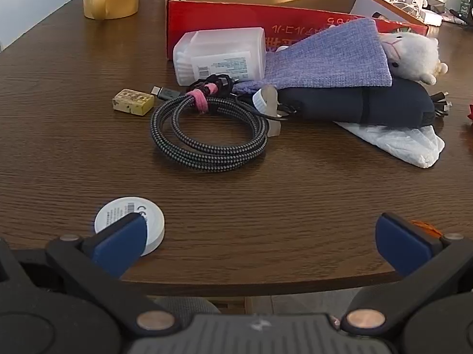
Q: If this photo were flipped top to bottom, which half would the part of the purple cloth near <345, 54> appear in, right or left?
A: Right
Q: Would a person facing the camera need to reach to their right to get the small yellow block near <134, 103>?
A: Yes
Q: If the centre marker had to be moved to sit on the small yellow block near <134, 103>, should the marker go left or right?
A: Left
